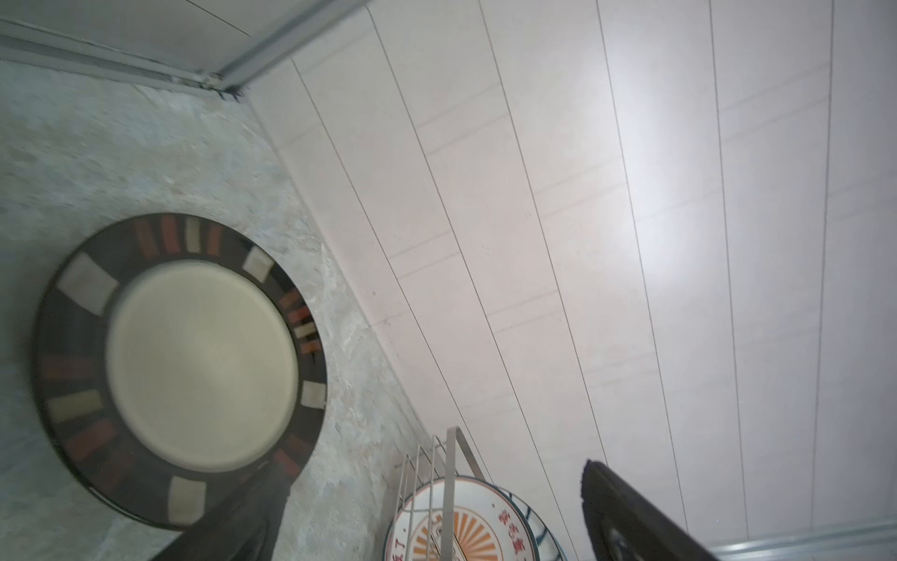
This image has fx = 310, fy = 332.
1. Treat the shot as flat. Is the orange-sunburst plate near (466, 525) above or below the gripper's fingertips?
The orange-sunburst plate near (466, 525) appears below the gripper's fingertips in the shot.
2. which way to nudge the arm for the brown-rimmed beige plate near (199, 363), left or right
Relative to my fingers, the brown-rimmed beige plate near (199, 363) is on my left.
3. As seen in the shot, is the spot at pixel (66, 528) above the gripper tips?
No.
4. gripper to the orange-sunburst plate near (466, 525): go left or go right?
To reach the orange-sunburst plate near (466, 525), the hand has to go right.
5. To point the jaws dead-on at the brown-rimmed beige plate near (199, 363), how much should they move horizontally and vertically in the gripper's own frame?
To line the gripper up with the brown-rimmed beige plate near (199, 363) in its own frame, it should move 0.177 m left and 0.061 m down.
